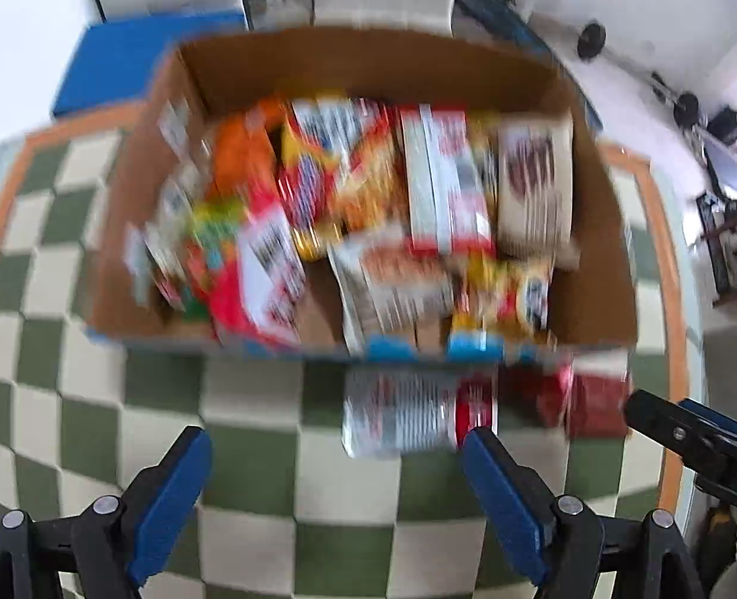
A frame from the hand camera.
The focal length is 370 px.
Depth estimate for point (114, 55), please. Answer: ~63.5 cm.
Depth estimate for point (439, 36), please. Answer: ~24.2 cm.
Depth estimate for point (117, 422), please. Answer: ~25.6 cm.
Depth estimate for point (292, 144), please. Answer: ~27.3 cm.
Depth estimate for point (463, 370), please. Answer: ~30.0 cm.
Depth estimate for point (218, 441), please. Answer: ~26.3 cm.
